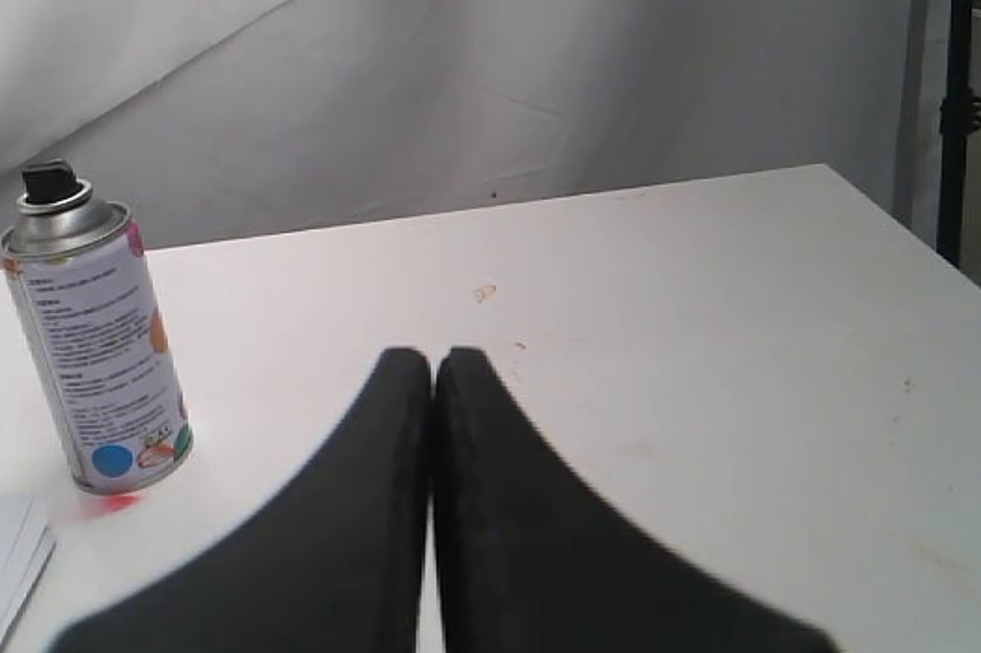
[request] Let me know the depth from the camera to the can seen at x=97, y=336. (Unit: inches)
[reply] approx. 16.4 inches
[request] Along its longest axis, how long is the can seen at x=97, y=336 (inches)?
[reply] approx. 6.4 inches
